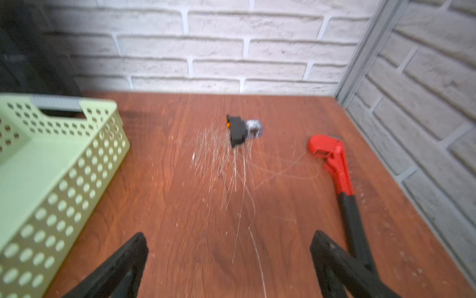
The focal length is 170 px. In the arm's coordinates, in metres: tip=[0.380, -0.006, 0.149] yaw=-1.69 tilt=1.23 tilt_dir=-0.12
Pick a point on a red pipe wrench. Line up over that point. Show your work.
Red pipe wrench: pixel (332, 157)
Going straight down, the gripper lands at: (233, 280)
Gap right in the picture ≈ 0.174 m
Gap up in the picture ≈ 0.162 m
Picture right, in the arm's axes = (cos(yaw), sin(yaw)) = (cos(-1.69), sin(-1.69)) = (-0.119, -0.993)
Picture up, in the arm's axes = (-sin(yaw), cos(yaw)) = (0.993, -0.119)
Move = gap right · picture right + gap up · picture up = 0.174 · (-0.119, -0.993) + 0.162 · (0.993, -0.119) = (0.140, -0.192) m
Goal = tip + move = (0.380, -0.006) + (0.140, -0.192) = (0.520, -0.198) m
Distance to move = √(0.140² + (-0.192)²) = 0.238 m
Lined up to begin with (within 0.02 m)? 0.238 ≥ 0.02, so no
